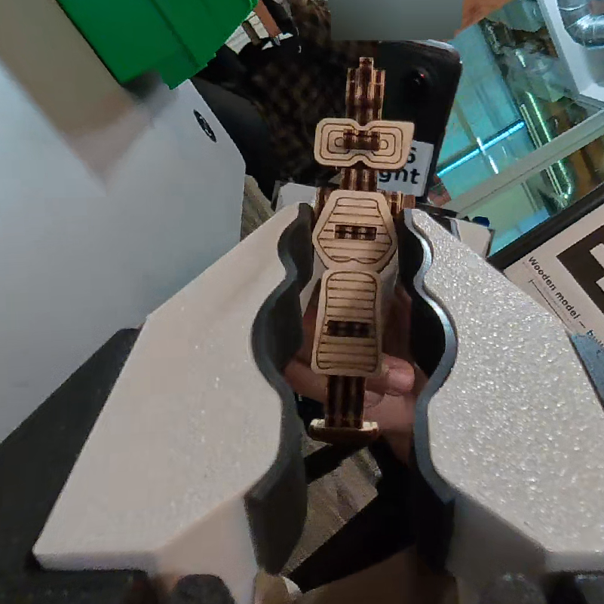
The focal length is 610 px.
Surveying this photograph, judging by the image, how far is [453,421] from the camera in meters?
0.078

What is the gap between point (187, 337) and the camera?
9.6 cm

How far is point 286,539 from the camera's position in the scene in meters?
0.077

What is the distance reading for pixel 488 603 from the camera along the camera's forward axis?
2.32 inches

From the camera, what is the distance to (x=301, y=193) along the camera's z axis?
0.215 m

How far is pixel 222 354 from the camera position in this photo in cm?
9.2

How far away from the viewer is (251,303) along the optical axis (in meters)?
0.101
